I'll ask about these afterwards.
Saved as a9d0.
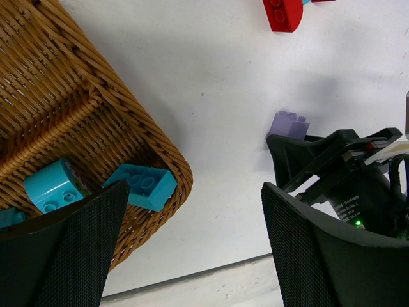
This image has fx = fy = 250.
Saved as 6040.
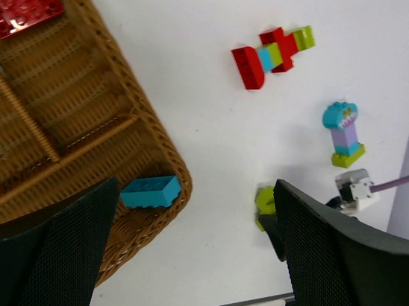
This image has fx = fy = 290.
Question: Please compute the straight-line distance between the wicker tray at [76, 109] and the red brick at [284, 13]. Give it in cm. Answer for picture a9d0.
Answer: Somewhere around 20.4 centimeters.

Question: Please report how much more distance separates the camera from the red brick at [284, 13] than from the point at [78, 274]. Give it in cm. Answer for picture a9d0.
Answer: Just about 14.2 centimeters.

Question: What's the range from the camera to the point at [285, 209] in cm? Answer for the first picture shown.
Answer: Looks like 10.6 centimeters.

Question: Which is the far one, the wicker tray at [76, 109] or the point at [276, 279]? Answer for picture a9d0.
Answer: The more distant is the point at [276, 279].

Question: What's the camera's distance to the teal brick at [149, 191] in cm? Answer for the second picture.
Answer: I'd estimate 32.2 centimeters.

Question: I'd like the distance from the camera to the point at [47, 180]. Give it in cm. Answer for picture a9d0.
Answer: 19.5 centimeters.

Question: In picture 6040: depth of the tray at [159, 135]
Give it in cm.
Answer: The depth is 31.9 centimeters.

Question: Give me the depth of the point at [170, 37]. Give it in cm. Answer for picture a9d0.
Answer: It's 22.7 centimeters away.

